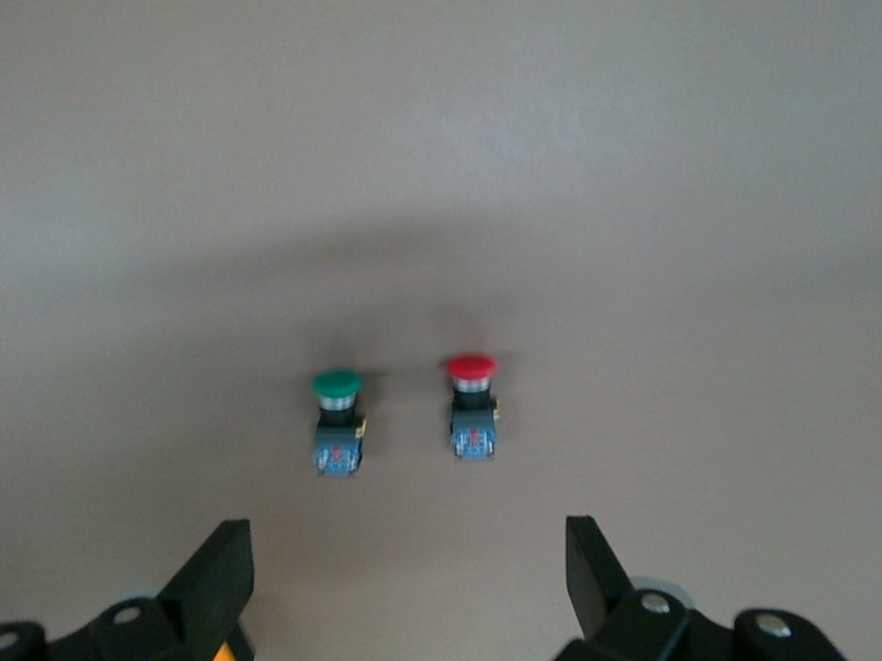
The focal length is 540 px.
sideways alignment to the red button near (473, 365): right: 0.036 m
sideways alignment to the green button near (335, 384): left: 0.073 m
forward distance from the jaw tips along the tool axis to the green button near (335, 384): 0.259 m
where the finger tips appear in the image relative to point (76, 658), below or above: above
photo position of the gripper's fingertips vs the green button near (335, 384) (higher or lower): lower
